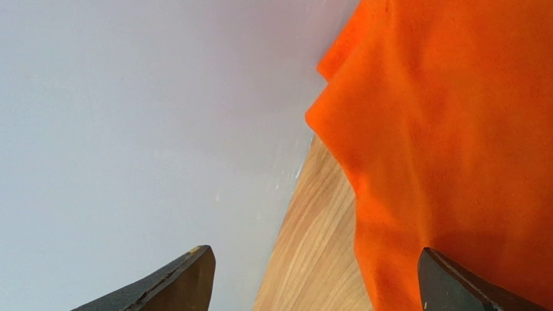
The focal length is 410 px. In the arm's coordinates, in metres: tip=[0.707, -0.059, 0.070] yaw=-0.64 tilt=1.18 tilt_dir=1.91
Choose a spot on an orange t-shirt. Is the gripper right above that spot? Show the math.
Orange t-shirt: at (512, 113)
Going straight down, the gripper lands at: (405, 241)
Offset right in the picture ≈ 0.037 m
Offset up in the picture ≈ 0.054 m
Picture right, in the arm's axes = (cos(yaw), sin(yaw)) = (cos(-0.64), sin(-0.64)) = (0.802, -0.597)
Picture up, in the arm's axes = (-sin(yaw), cos(yaw)) = (0.597, 0.802)
Move = offset right × picture right + offset up × picture up = 0.037 × (0.802, -0.597) + 0.054 × (0.597, 0.802) = (0.062, 0.021) m
Goal = tip + move = (0.707, -0.059) + (0.062, 0.021) = (0.769, -0.038) m
Distance to move = √(0.062² + 0.021²) = 0.065 m
Lined up (within 0.02 m)? 0.065 ≥ 0.02, so no
